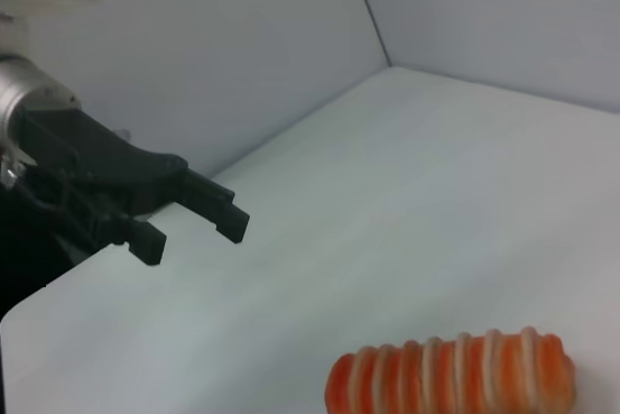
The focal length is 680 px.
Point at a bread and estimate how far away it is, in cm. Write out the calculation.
Pixel: (452, 382)
Endpoints: (324, 399), (574, 375)
Apparent size = sqrt((574 - 324)^2 + (399 - 375)^2) = 251 px
Actual size: about 13.9 cm
Depth = focal length * actual size / apparent size = 680 * 13.9 / 251 = 37.7 cm
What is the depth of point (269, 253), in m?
0.659
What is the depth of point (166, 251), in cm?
77.1
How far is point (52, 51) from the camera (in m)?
0.741
